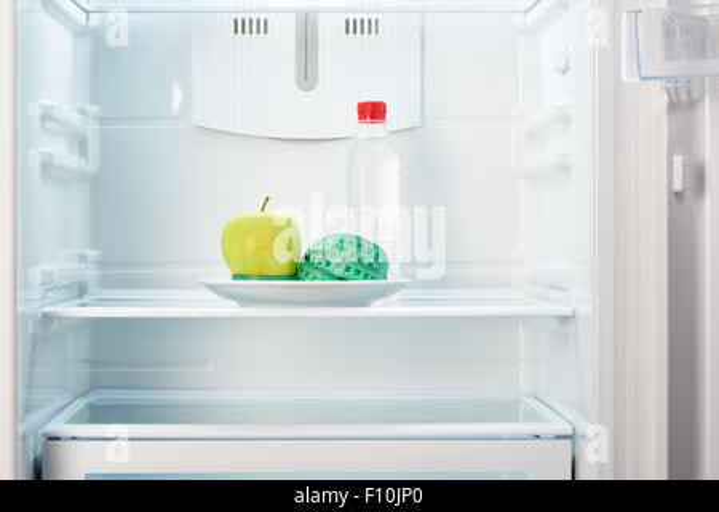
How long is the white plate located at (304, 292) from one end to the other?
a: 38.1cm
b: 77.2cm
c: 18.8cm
c
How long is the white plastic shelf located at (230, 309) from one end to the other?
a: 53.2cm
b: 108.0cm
a
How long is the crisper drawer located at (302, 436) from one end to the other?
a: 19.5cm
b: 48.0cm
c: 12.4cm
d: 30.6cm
b
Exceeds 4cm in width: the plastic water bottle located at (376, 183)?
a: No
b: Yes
b
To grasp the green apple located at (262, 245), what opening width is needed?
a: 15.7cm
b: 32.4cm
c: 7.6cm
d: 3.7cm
c
